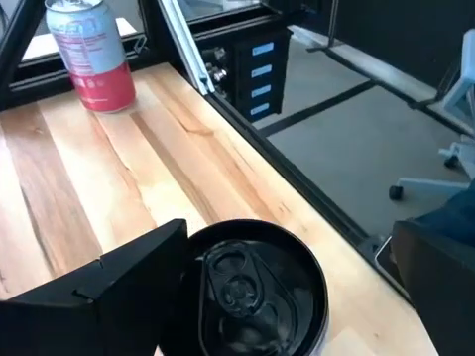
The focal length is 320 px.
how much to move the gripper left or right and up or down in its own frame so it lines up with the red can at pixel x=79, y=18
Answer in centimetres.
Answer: 19.3 cm to the left; 9.9 cm up
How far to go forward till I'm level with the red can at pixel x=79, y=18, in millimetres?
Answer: 254 mm
